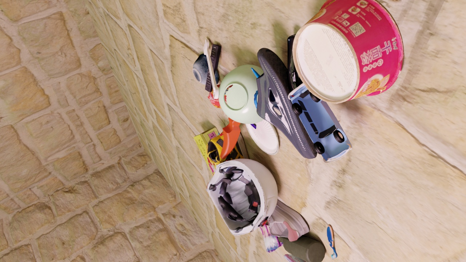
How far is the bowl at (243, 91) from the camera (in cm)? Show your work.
Opposite edges: (245, 64), (245, 124)
True span across the view ≈ 14.5 cm
Apparent span = 124 - 64 = 60 px
Focal length ≈ 330 px
Depth = focal length × true span / apparent span = 330 × 14.5 / 60 = 79.8 cm
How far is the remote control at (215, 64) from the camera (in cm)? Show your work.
Opposite edges: (218, 44), (210, 92)
True span across the view ≈ 14.1 cm
Apparent span = √((218 - 210)² + (92 - 44)²) = 49 px
Depth = focal length × true span / apparent span = 330 × 14.1 / 49 = 95.0 cm
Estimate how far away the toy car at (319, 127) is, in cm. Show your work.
Opposite edges: (299, 86), (339, 158)
True span across the view ≈ 15.3 cm
Apparent span = √((339 - 299)² + (158 - 86)²) = 82 px
Depth = focal length × true span / apparent span = 330 × 15.3 / 82 = 61.6 cm
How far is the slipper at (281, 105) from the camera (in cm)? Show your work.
Opposite edges: (265, 48), (304, 157)
True span across the view ≈ 25.2 cm
Apparent span = √((304 - 265)² + (157 - 48)²) = 116 px
Depth = focal length × true span / apparent span = 330 × 25.2 / 116 = 71.7 cm
